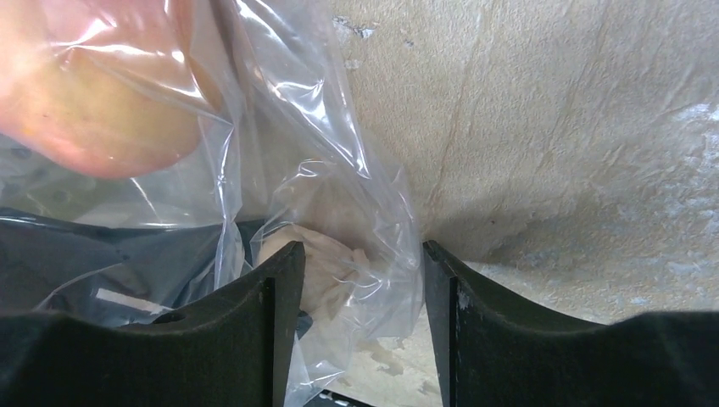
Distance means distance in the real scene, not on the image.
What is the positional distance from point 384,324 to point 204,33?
0.154m

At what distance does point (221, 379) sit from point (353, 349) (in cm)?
17.5

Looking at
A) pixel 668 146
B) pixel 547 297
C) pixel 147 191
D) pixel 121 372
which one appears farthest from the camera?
pixel 147 191

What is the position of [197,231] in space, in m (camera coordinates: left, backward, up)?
(0.082, -0.177, -0.011)

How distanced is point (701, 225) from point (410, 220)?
88 millimetres

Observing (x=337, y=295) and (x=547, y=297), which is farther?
(x=337, y=295)

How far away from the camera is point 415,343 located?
0.647 ft

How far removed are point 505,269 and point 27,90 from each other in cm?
16.0

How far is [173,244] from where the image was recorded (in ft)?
0.571

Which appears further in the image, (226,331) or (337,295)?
(337,295)

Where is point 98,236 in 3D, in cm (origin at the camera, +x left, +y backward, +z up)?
(12.5, -16.9, -1.3)

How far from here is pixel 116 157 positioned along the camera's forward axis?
11.3cm

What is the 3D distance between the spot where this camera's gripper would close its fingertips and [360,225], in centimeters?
1.2

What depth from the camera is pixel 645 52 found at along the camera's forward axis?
82mm

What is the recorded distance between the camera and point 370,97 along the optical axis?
0.123 meters

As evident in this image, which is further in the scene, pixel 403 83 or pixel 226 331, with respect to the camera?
pixel 403 83

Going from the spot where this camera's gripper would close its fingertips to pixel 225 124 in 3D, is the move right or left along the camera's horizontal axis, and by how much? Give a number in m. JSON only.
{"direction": "left", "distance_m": 0.054}

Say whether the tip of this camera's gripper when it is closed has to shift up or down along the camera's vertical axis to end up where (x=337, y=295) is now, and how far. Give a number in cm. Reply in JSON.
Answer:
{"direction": "down", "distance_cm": 2.5}

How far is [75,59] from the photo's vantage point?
101mm

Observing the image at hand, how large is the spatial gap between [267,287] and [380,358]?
0.492ft

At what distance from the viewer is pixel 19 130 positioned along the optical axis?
0.338 feet

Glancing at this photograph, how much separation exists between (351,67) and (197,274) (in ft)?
0.415

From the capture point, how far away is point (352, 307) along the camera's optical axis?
0.603ft

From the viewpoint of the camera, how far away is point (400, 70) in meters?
0.113

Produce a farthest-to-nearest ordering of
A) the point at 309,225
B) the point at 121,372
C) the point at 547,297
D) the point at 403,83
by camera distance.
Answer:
the point at 309,225, the point at 547,297, the point at 403,83, the point at 121,372

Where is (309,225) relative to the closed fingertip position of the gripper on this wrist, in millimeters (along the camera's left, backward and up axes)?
(25, -21, 8)

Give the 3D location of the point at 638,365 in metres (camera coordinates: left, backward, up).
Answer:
(-0.028, -0.036, -0.016)
